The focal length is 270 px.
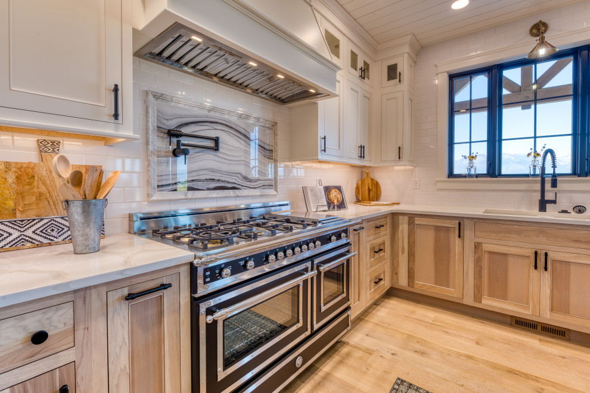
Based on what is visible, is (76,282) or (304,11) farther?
(304,11)

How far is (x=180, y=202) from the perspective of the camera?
5.80 feet

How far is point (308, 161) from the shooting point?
251 centimetres

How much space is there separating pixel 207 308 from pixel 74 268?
496mm

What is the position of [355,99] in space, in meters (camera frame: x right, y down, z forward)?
(0.65, -1.05, 2.96)

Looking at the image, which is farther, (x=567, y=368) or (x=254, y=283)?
(x=567, y=368)

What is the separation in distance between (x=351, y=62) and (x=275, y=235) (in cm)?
227

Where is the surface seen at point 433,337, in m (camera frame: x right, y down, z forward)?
(1.11, 1.13, 2.19)

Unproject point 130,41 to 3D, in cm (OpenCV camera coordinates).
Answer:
(-75, -70, 125)

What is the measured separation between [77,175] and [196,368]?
928 millimetres

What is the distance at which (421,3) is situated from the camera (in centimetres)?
250

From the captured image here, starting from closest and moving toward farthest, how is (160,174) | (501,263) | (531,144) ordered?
(160,174) < (501,263) < (531,144)

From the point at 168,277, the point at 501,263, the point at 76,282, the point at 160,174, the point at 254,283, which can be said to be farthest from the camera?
the point at 501,263

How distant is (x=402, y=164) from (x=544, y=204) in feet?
4.32

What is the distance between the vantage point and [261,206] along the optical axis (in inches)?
87.8

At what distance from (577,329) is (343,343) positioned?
1775 millimetres

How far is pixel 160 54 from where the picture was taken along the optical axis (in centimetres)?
152

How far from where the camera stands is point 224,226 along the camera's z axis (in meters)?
1.73

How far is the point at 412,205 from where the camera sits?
3.33 metres

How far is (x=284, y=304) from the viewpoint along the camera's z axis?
156 cm

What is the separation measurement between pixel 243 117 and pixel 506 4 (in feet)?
8.66

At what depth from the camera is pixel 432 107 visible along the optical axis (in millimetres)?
3273

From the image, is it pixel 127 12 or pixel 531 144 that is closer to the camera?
pixel 127 12
